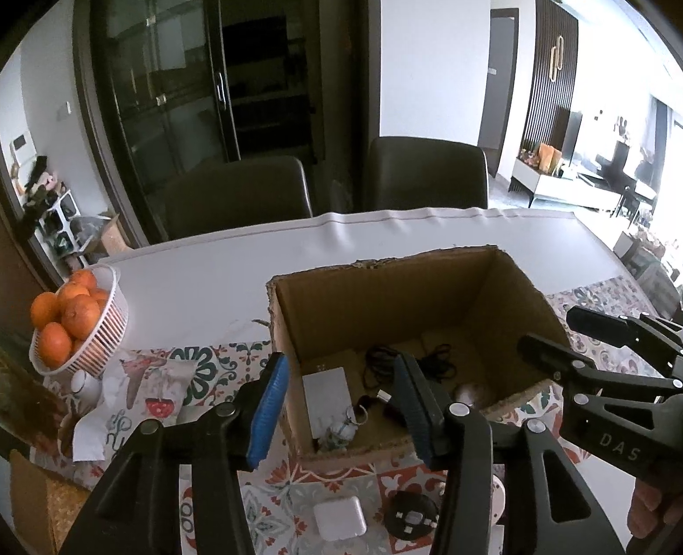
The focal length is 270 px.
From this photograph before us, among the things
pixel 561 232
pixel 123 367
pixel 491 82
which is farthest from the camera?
pixel 491 82

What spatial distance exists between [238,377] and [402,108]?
133.0 cm

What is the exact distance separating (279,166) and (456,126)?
1159 mm

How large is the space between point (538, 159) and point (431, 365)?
271.8 cm

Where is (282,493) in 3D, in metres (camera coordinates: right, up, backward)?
(-0.062, -0.226, -0.212)

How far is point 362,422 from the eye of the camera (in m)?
0.258

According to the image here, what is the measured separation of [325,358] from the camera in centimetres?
31.1

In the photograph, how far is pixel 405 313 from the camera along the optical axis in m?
0.288

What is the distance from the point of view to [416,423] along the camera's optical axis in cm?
7.8

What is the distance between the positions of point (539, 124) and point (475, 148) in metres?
2.253

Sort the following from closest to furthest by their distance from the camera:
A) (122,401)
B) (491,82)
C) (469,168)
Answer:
(122,401)
(469,168)
(491,82)

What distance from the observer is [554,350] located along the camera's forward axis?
0.344 ft

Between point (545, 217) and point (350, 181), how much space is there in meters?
1.225

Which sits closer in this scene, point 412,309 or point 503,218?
point 412,309

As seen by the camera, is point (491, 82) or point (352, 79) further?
point (491, 82)

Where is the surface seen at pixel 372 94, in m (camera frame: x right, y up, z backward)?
(0.142, 0.865, -1.060)

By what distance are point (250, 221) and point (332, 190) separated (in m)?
1.151

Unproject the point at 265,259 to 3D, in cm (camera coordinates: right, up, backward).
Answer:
(-13.9, 3.4, -48.0)

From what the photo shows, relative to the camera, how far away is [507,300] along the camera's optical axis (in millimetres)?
247

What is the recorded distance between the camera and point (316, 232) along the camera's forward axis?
53.3cm

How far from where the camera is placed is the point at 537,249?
0.493m

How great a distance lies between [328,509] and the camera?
18.2 centimetres

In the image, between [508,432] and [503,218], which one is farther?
[503,218]
